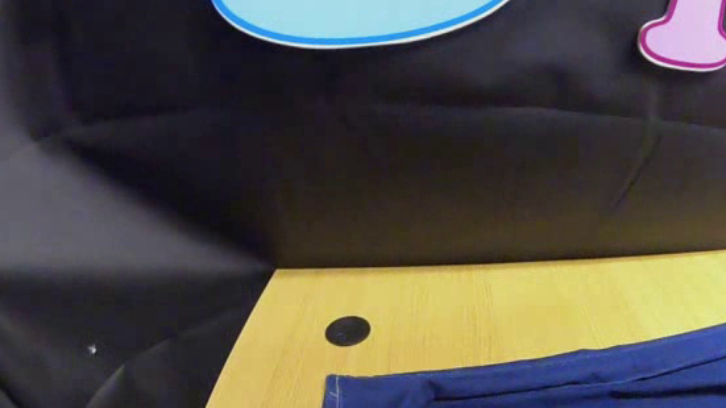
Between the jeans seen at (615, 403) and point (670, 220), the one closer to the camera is the jeans seen at (615, 403).
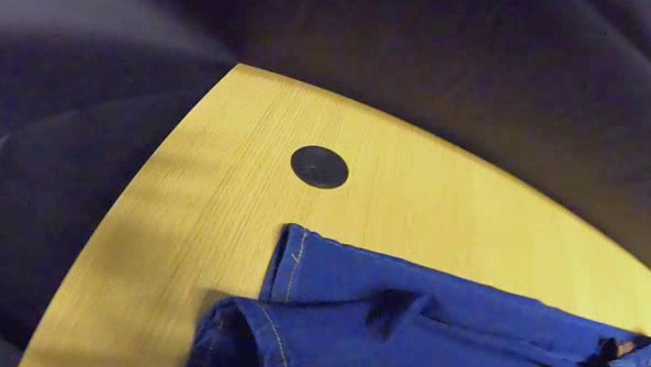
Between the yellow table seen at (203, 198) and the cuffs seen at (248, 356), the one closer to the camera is the cuffs.
